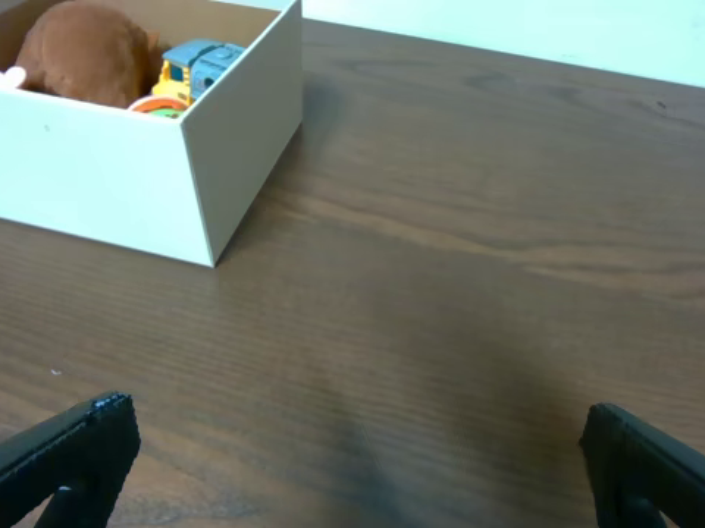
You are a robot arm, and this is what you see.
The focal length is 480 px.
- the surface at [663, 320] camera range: 29.2 centimetres
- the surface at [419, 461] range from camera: 22.4 centimetres
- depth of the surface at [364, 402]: 24.3 centimetres
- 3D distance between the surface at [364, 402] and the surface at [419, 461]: 3.8 centimetres
